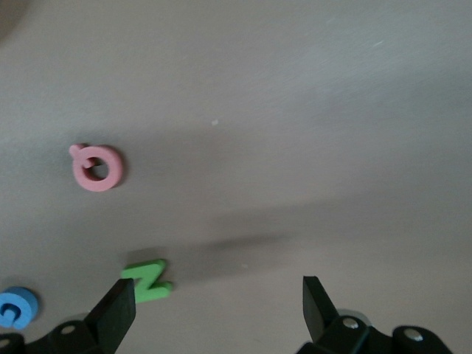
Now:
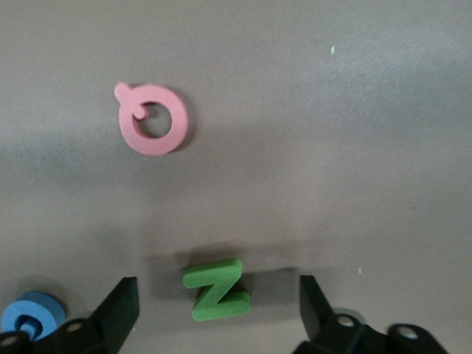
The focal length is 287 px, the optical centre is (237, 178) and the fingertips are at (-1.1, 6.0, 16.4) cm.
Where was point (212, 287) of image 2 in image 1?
[142, 279]
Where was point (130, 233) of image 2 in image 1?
[84, 243]
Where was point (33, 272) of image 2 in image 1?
[13, 272]
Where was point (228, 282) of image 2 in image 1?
[154, 275]
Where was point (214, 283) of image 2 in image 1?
[143, 276]
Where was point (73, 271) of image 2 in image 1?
[43, 271]
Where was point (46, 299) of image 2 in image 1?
[23, 292]
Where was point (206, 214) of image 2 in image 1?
[138, 229]
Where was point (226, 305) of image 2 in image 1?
[152, 291]
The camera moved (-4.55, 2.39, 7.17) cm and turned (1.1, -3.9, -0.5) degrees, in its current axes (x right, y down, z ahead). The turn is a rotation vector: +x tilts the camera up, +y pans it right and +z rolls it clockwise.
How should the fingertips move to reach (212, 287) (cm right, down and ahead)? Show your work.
Match in image 1: (142, 279)
Lens distortion: small
Corrected for the turn = (142, 279) rotated by (-1.1, 3.9, 0.5) degrees = (162, 282)
Parallax in x = 162 - 212 = -50 px
Pixels from centre = 162 - 237 = -75 px
Depth = (focal length · move right - pixels from centre · move ahead) / parallax = (287 · (-4.55) - (-75) · 7.17) / (-50) = (-1305.85 - (-537.75)) / (-50) = -768.1 / (-50) = 15.4 cm
Right of the camera = (x - centre x) · depth / focal length = (212 - 237) · 15.4 / 287 = -1.3 cm
Down from the camera = (y - centre y) · depth / focal length = (287 - 178) · 15.4 / 287 = 5.8 cm
From the fingertips = (right, down, depth) - fingertips = (-1.3, 5.8, 15.4) - (-1.1, 6.0, 16.4) = (-0.2, -0.2, -1.0) cm
Between the fingers? yes
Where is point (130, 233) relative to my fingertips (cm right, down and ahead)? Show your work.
Match in image 1: (84, 243)
Lens distortion: small, but there's too little parallax to triangulate reliably
Depth ≈ 15.3 cm
Right of the camera = (x - centre x) · depth / focal length = (130 - 237) · 15.3 / 287 = -5.7 cm
Down from the camera = (y - centre y) · depth / focal length = (233 - 178) · 15.3 / 287 = 2.9 cm
From the fingertips = (right, down, depth) - fingertips = (-5.7, 2.9, 15.3) - (-1.1, 6.0, 16.4) = (-4.6, -3.1, -1.1) cm
Between the fingers? no
